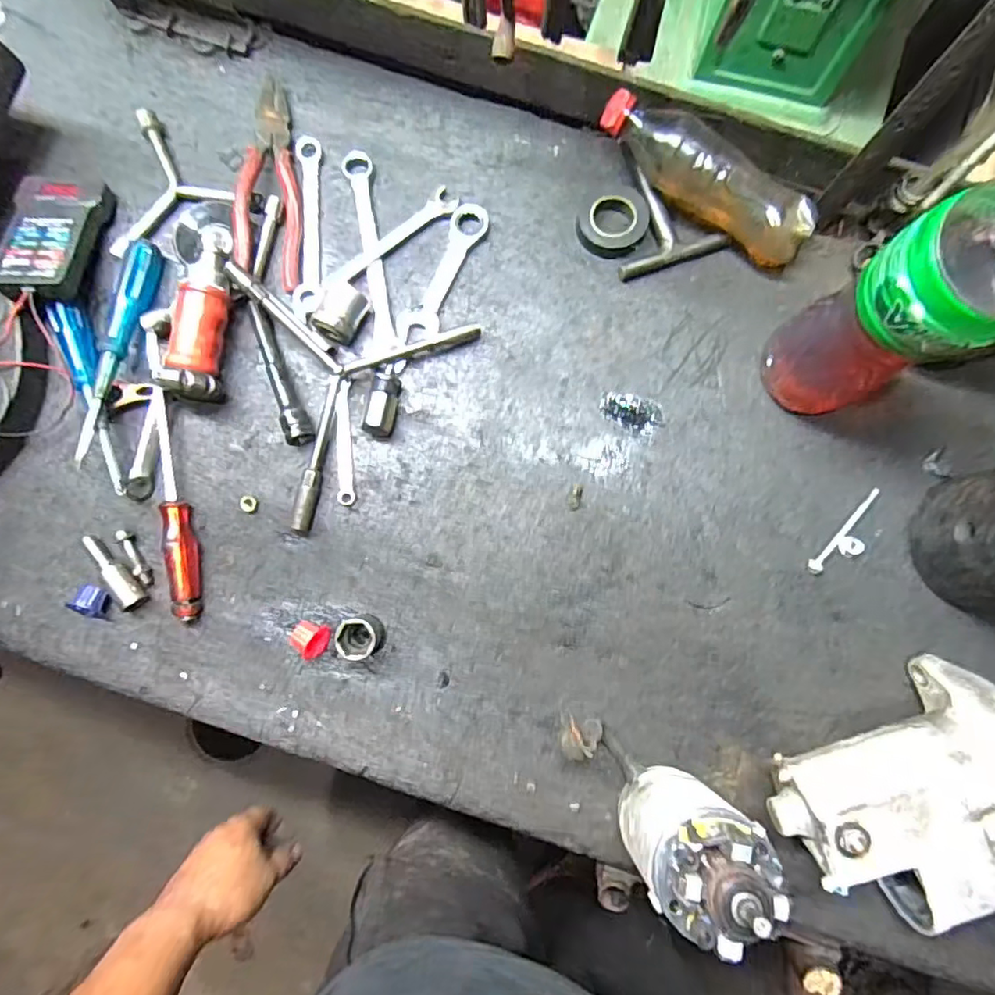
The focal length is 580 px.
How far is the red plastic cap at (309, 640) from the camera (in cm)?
47.0
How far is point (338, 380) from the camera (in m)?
0.448
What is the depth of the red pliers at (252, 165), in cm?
49.8
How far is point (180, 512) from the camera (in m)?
0.466
